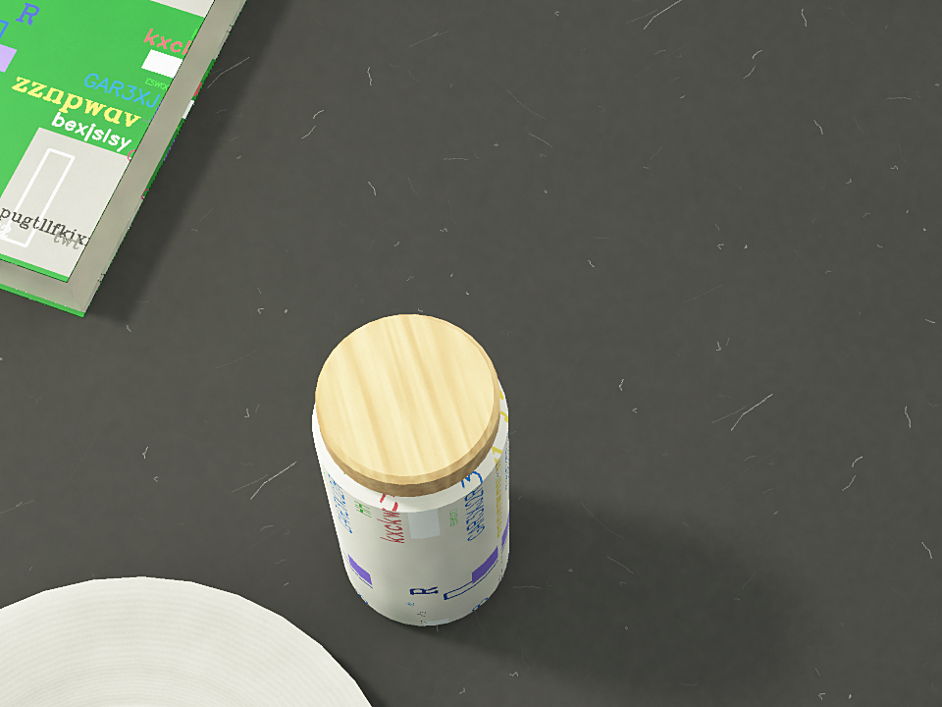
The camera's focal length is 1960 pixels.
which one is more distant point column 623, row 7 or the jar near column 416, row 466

point column 623, row 7

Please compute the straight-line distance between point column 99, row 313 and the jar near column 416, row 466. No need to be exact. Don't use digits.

twenty-four centimetres

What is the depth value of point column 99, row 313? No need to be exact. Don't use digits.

eighty centimetres

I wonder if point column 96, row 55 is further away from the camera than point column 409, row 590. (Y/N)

Y

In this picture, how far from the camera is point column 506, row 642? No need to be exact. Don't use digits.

seventy-four centimetres

